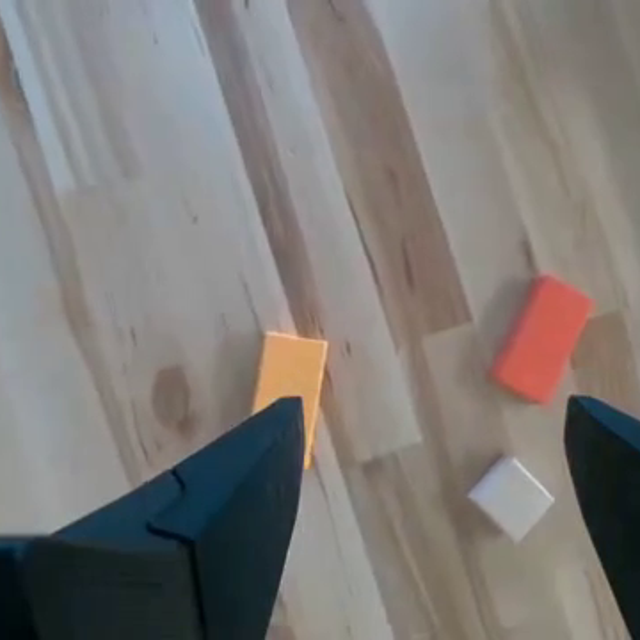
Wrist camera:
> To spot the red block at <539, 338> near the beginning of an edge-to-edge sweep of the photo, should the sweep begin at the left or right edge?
Right
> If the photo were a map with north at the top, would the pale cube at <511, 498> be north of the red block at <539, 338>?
No
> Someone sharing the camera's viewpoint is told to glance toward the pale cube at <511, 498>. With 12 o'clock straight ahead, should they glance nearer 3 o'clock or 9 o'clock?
3 o'clock
